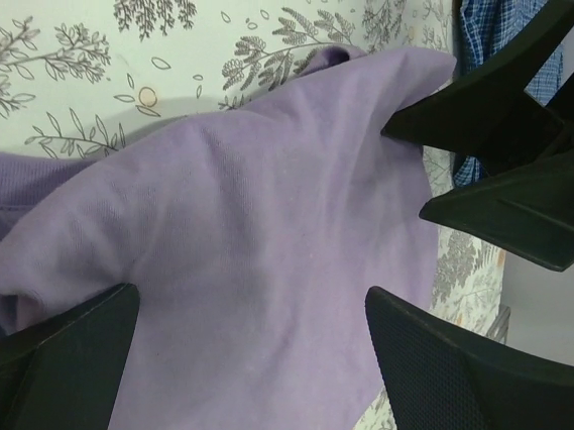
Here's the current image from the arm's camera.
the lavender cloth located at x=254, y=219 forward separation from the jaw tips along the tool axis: 4cm.
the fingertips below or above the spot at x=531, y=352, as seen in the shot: Above.
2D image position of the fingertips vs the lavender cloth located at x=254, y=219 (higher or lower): Lower.
